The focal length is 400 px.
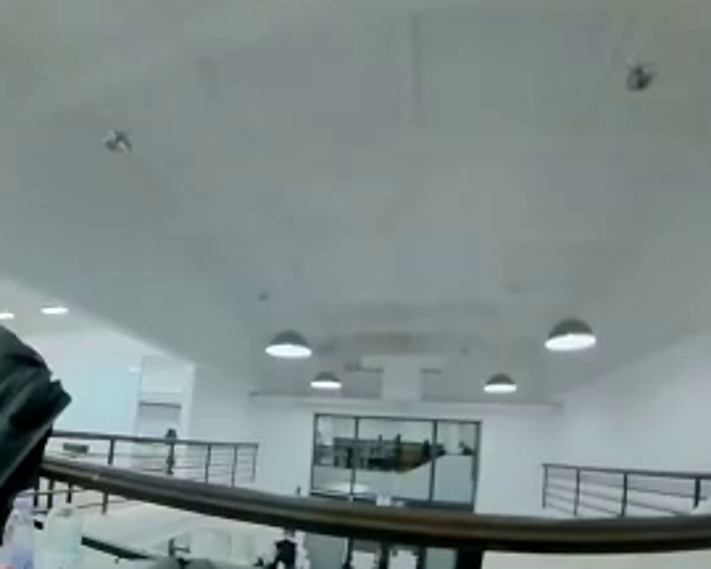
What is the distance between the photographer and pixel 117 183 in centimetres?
320.6

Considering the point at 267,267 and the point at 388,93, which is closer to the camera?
the point at 388,93

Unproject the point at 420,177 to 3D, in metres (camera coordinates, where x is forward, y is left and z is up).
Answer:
(3.757, -0.590, 0.941)

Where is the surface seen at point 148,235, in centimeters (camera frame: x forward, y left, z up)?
(371.4, 205.6, 57.1)

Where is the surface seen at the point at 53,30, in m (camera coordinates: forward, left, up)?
(1.931, 1.748, 1.805)

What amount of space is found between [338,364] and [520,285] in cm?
287.5

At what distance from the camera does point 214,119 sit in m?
2.959

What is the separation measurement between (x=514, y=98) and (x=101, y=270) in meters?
3.719

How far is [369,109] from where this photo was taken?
3.097 metres

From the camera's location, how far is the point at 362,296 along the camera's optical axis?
5606 mm

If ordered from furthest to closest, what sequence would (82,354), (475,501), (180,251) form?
(475,501), (82,354), (180,251)

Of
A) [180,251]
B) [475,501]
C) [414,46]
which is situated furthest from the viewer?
[475,501]

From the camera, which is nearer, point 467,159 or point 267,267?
point 467,159

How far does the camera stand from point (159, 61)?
2.414 metres

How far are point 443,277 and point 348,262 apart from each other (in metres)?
1.212

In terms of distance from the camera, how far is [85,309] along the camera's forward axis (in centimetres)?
303.6

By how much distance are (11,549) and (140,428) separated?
17.874 ft

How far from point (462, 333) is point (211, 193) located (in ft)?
14.624

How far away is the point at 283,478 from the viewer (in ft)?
19.837

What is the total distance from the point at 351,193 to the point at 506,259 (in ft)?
6.819

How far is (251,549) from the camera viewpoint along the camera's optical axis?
18.951 feet

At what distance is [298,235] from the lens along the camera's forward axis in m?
4.400

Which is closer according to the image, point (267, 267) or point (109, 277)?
point (109, 277)
